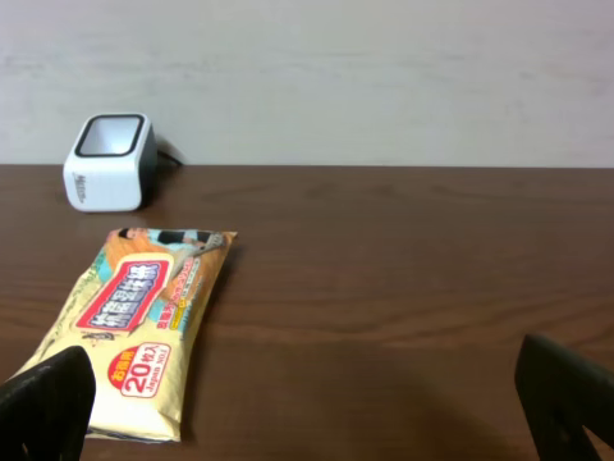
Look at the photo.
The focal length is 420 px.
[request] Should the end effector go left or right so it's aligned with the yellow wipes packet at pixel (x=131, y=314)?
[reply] left
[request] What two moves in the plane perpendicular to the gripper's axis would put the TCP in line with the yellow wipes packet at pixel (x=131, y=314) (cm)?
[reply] left: 11.7 / down: 10.4
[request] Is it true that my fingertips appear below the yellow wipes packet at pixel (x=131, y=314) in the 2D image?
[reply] yes
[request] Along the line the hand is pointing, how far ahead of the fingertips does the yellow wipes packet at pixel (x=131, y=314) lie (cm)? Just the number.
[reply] 16.6
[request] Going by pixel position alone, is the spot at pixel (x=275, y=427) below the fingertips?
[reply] yes
